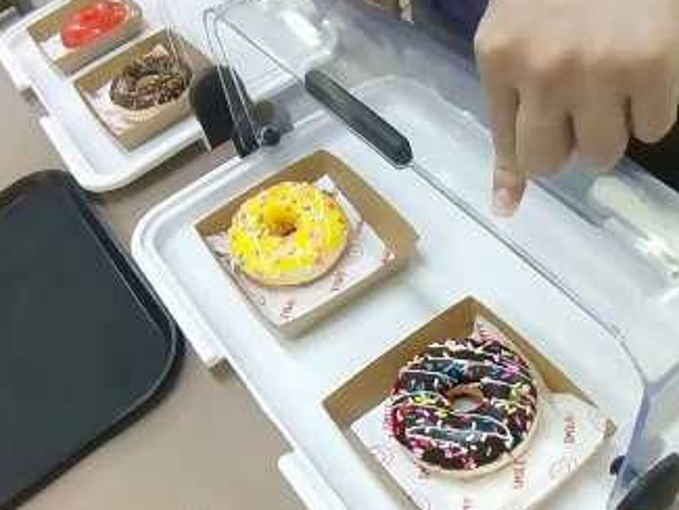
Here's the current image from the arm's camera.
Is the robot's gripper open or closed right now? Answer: No gripper is visible
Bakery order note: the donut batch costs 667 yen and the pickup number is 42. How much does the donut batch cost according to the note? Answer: 667 yen
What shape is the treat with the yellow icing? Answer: A ring
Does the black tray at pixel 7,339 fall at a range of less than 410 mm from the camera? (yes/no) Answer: No.
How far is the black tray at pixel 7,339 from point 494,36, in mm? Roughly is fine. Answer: 529 mm.
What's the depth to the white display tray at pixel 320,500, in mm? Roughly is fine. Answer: 454 mm.
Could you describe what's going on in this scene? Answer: Decorated donuts sit in small cardboard boxes on white trays with clear plastic covers. A hand with one finger pointing down reaches in from the top right. A black tray rests on the brownish surface at the left.
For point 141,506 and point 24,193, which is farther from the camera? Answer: Point 24,193.
